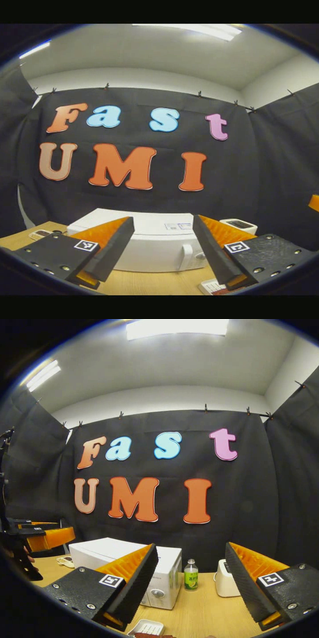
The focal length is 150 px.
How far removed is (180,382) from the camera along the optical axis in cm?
155.3

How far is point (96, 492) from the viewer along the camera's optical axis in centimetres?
97.8

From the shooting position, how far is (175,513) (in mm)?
803

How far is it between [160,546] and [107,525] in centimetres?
40.0

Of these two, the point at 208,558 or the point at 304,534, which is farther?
the point at 208,558

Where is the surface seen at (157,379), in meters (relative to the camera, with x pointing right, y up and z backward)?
(-0.134, 1.602, -1.537)

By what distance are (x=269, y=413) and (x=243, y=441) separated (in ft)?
1.617

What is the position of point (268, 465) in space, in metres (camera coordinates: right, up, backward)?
(0.710, 0.111, -0.716)

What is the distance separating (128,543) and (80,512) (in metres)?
0.610

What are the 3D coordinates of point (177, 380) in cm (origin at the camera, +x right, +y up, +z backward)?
(14.0, 158.0, -152.8)

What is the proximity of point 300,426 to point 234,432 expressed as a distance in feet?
1.634

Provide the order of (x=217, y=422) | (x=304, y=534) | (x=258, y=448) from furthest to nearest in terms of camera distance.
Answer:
(x=217, y=422) > (x=258, y=448) > (x=304, y=534)

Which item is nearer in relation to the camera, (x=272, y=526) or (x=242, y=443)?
(x=272, y=526)

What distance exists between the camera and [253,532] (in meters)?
0.642

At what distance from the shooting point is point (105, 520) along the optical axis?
910 millimetres

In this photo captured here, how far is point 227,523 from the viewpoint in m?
0.708

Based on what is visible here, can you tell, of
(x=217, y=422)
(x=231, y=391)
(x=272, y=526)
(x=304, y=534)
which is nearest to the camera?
(x=304, y=534)

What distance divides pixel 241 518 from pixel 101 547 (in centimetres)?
77.1

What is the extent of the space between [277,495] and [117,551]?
968mm

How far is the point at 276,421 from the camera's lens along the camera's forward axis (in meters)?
0.727

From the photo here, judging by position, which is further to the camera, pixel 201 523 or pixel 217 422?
pixel 217 422

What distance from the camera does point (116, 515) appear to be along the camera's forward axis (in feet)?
2.937

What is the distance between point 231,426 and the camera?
86.8cm
